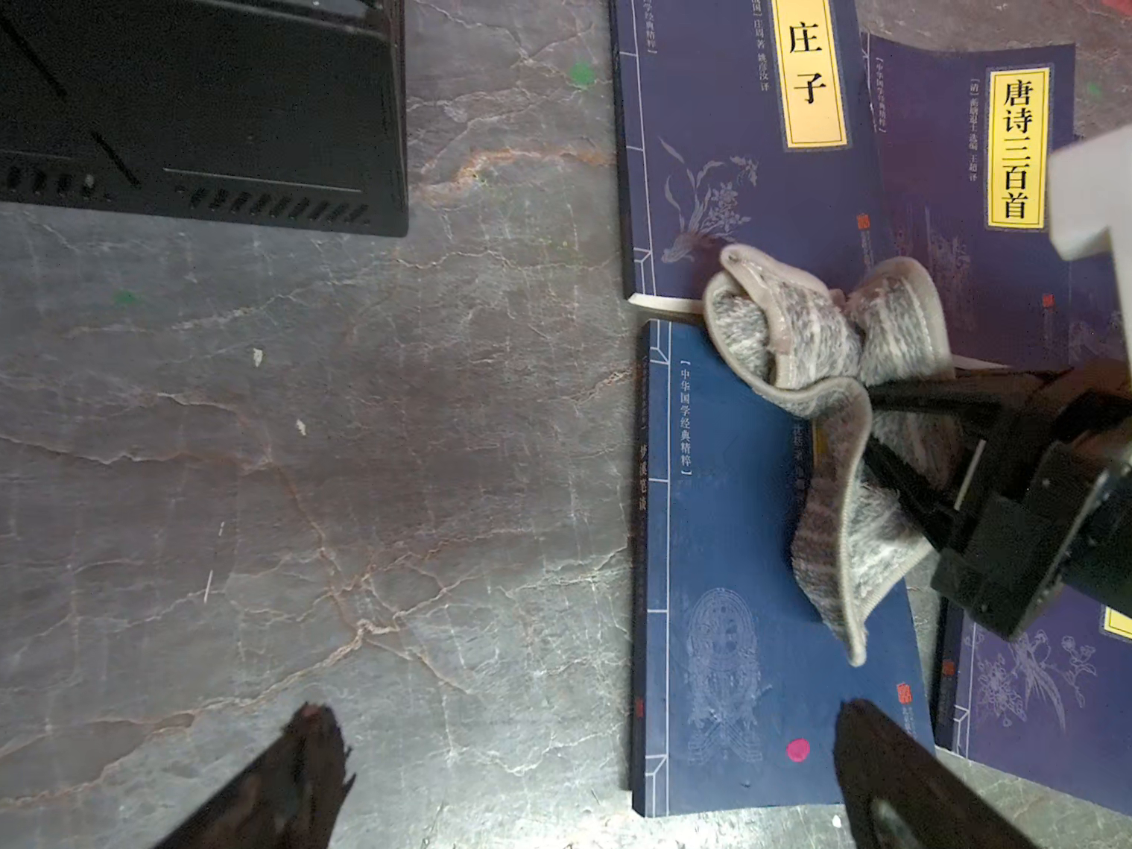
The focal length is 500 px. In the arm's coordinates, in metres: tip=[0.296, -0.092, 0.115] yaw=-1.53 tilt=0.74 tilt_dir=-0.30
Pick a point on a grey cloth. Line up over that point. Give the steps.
Grey cloth: at (809, 348)
Where the gripper would land: (510, 643)
Gap right in the picture ≈ 0.120 m
Gap up in the picture ≈ 0.112 m
Picture right, in the arm's axes = (cos(yaw), sin(yaw)) = (cos(-1.53), sin(-1.53)) = (0.041, -0.999)
Picture up, in the arm's axes = (-sin(yaw), cos(yaw)) = (0.999, 0.041)
Move = gap right · picture right + gap up · picture up = 0.120 · (0.041, -0.999) + 0.112 · (0.999, 0.041) = (0.117, -0.115) m
Goal = tip + move = (0.296, -0.092) + (0.117, -0.115) = (0.413, -0.207) m
Length of the move = √(0.117² + (-0.115)²) = 0.164 m
Lined up to begin with (within 0.02 m)? 0.164 ≥ 0.02, so no
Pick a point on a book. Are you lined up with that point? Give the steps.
Book: at (731, 579)
Where the gripper would land: (510, 643)
Gap right in the picture ≈ 0.092 m
Gap up in the picture ≈ 0.021 m
Picture right, in the arm's axes = (cos(yaw), sin(yaw)) = (cos(-1.53), sin(-1.53)) = (0.041, -0.999)
Picture up, in the arm's axes = (-sin(yaw), cos(yaw)) = (0.999, 0.041)
Move = gap right · picture right + gap up · picture up = 0.092 · (0.041, -0.999) + 0.021 · (0.999, 0.041) = (0.025, -0.091) m
Goal = tip + move = (0.296, -0.092) + (0.025, -0.091) = (0.321, -0.183) m
Length of the move = √(0.025² + (-0.091)²) = 0.094 m
Lined up (within 0.02 m)? 0.094 ≥ 0.02, so no
